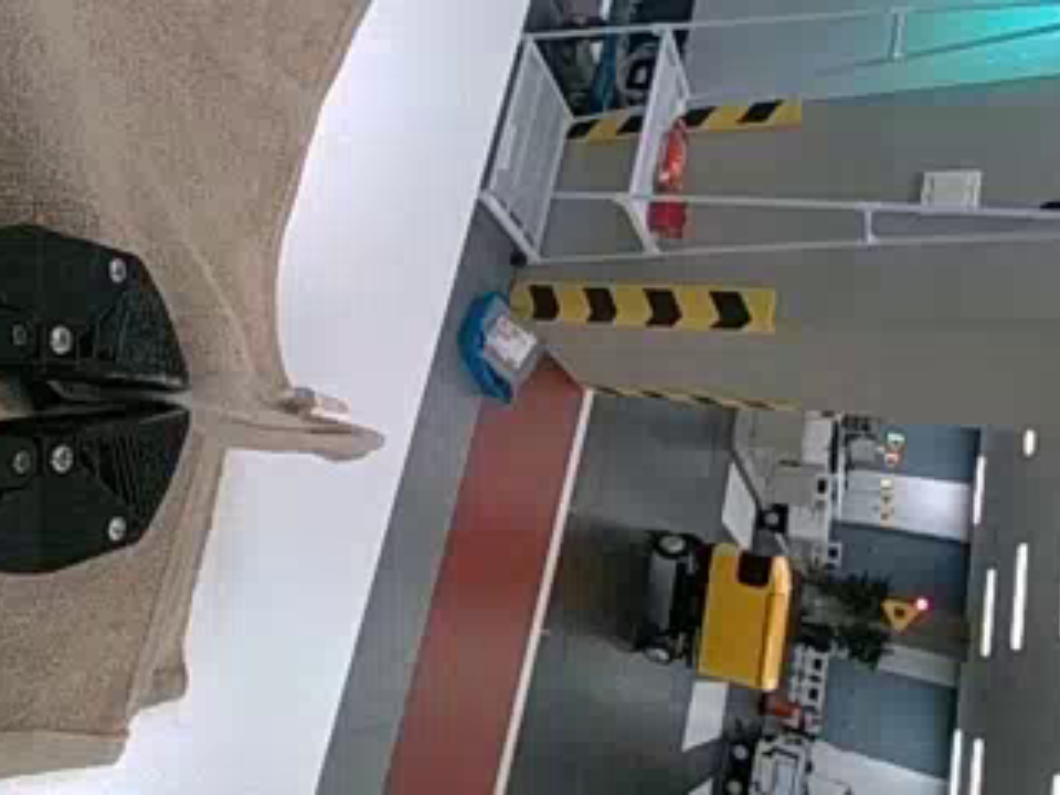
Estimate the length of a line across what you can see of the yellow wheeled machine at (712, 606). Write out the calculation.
Actual size ~ 70.7 cm
Edges: (699, 670), (726, 544)
Size in the image = sqrt((726 - 699)**2 + (670 - 544)**2) = 129 px
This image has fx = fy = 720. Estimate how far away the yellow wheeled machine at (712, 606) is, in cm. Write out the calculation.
Depth = focal length * actual size / size in the image = 720 * 70.7 / 129 = 394.6 cm
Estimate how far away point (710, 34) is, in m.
2.215
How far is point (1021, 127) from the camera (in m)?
1.787
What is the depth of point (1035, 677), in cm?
714.1
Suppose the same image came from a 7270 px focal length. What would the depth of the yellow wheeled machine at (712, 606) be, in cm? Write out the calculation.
Depth = focal length * actual size / size in the image = 7270 * 70.7 / 129 = 3984.4 cm
